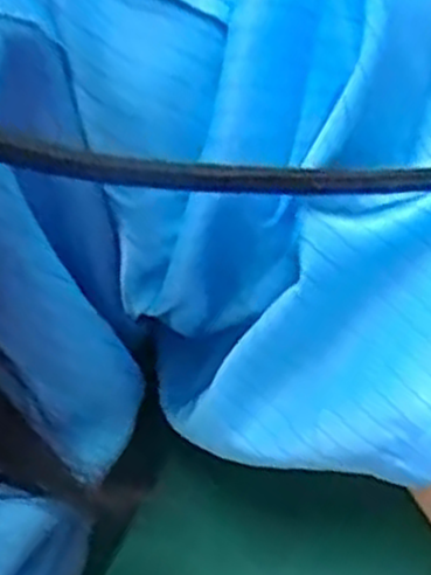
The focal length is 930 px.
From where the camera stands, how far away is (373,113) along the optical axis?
0.692ft

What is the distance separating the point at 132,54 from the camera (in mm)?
204

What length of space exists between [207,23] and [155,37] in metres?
0.012

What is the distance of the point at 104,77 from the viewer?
0.202 metres

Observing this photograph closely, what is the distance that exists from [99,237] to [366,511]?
0.105 m

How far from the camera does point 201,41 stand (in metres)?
0.209

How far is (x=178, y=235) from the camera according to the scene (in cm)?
22.0

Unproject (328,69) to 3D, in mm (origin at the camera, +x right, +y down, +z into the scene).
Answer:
(26, -48, 220)

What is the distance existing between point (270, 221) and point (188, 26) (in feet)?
0.147

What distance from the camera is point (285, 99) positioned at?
21.9 centimetres

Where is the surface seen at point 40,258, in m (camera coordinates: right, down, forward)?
(-0.036, -0.005, 0.206)

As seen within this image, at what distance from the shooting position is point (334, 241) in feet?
0.673

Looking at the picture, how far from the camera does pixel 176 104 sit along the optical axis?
0.688 feet

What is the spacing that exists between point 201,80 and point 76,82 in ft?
0.089

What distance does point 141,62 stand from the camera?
0.205 metres

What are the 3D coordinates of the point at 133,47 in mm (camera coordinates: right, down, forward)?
(-16, -47, 204)

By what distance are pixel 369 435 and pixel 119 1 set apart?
105 mm
